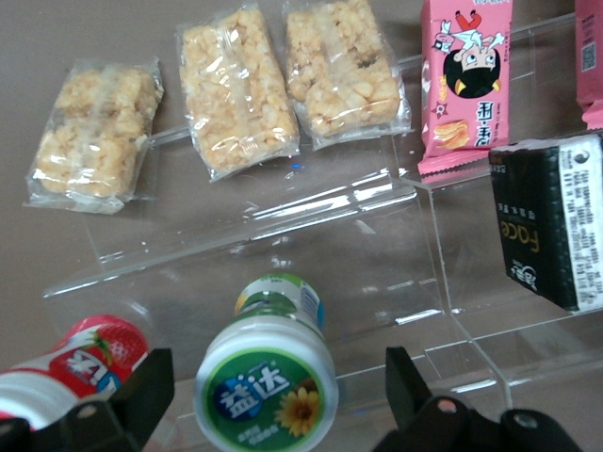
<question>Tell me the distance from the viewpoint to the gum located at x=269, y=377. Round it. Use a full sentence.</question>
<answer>The gum located at x=269, y=377 lies at roughly 5 inches from the camera.</answer>
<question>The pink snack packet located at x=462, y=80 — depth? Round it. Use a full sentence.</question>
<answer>Measured from the camera, the pink snack packet located at x=462, y=80 is 8 inches away.</answer>
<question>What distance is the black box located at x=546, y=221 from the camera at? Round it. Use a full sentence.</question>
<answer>Along the camera's viewing axis, the black box located at x=546, y=221 is 6 inches out.</answer>
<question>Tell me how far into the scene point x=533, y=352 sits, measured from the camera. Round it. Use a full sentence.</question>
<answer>In this image, the depth of point x=533, y=352 is roughly 12 inches.</answer>
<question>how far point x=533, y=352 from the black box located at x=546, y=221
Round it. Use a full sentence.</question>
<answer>A straight line from point x=533, y=352 to the black box located at x=546, y=221 would be 8 inches long.</answer>
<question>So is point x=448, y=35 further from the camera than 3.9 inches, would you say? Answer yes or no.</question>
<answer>Yes</answer>
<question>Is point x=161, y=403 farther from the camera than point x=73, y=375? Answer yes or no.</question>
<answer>No</answer>
